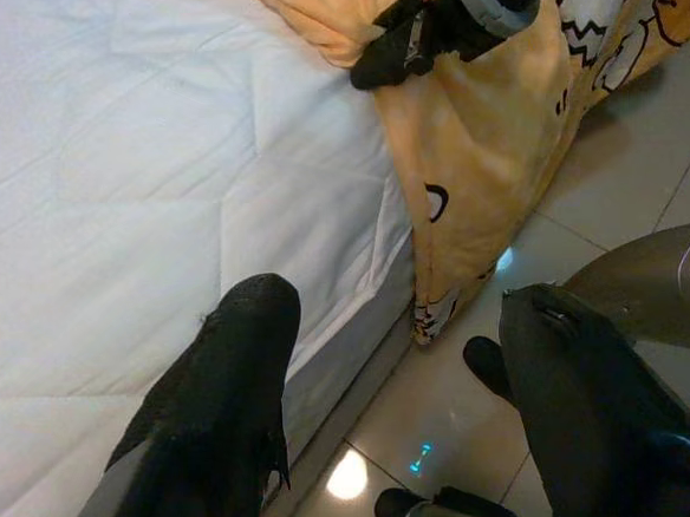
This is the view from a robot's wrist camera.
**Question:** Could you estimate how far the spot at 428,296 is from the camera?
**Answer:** roughly 20.0 inches

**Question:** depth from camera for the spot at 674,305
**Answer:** roughly 13.0 inches

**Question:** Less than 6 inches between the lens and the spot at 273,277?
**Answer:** yes

